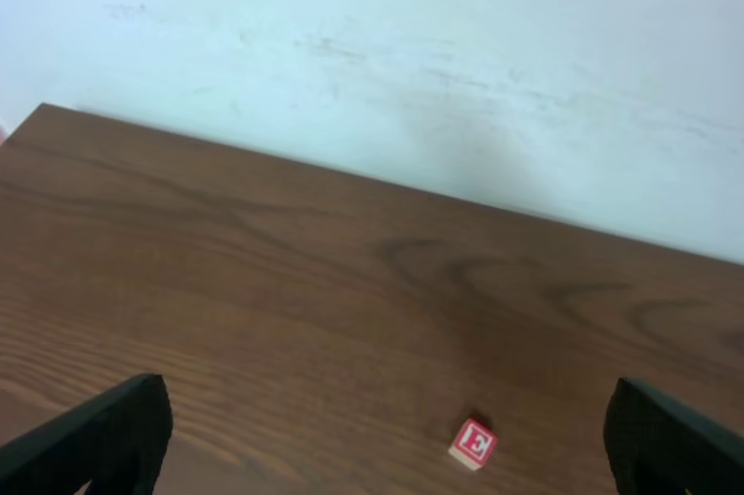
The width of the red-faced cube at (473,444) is 31 mm.
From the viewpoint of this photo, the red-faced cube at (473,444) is 419 mm away.
